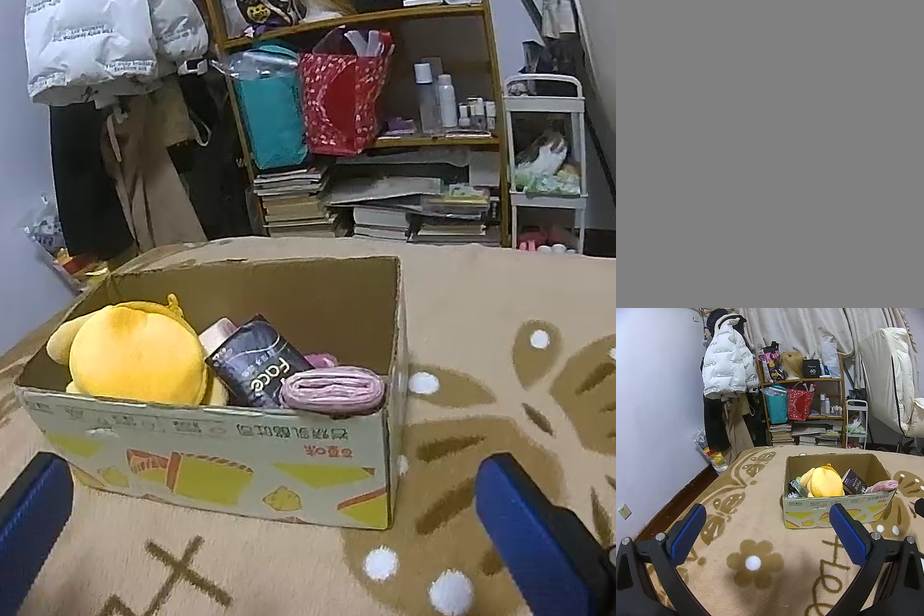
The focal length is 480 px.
Kindly provide the distance between the box located at [215, 462] and pixel [481, 131]. (Unit: centimeters) 107.5
How far from the camera would you say the dark tissue pack located at [257, 374] is (centimeters)? 28.8
Report the depth value at pixel [84, 469]. (Unit: centimeters) 31.5
Find the distance between the pink rolled cloth located at [335, 386] and the camera. (Unit: centimeters) 20.7
Tell me how far it is between the pink rolled cloth located at [335, 386] and the dark tissue pack located at [257, 374]. (Unit: centimeters) 9.1
Distance of the box located at [215, 462] from the lens (centimeters)? 26.0
distance camera pixel [168, 149]
(Unit: centimeters) 123.9
What's the distance from my viewpoint to pixel [92, 97] (centimeters)? 101.1
